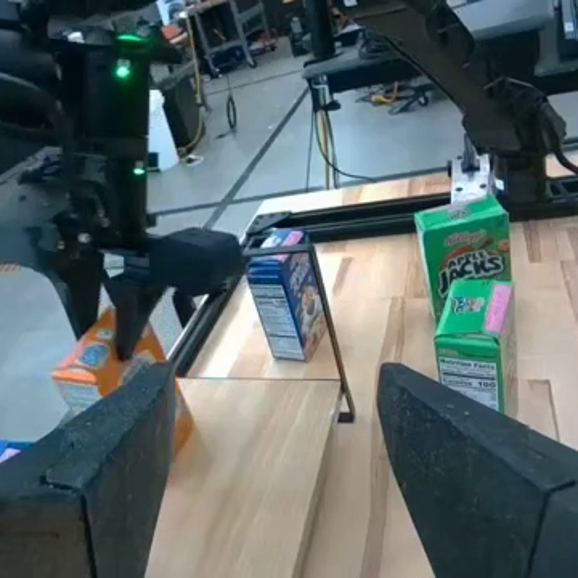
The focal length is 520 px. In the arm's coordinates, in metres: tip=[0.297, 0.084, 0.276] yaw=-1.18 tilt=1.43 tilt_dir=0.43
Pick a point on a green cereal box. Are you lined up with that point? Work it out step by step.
Green cereal box: at (463, 227)
Spot straight below the gripper: below the picture
Gap right in the picture ≈ 0.158 m
Gap up in the picture ≈ 0.344 m
Picture right, in the arm's axes = (cos(yaw), sin(yaw)) = (cos(-1.18), sin(-1.18)) = (0.381, -0.925)
Picture up, in the arm's axes = (-sin(yaw), cos(yaw)) = (0.925, 0.381)
Move = gap right · picture right + gap up · picture up = 0.158 · (0.381, -0.925) + 0.344 · (0.925, 0.381) = (0.378, -0.015) m
Goal = tip + move = (0.297, 0.084) + (0.378, -0.015) = (0.675, 0.069) m
Length of the move = √(0.378² + (-0.015)²) = 0.378 m
Lined up (within 0.02 m)? 0.378 ≥ 0.02, so no
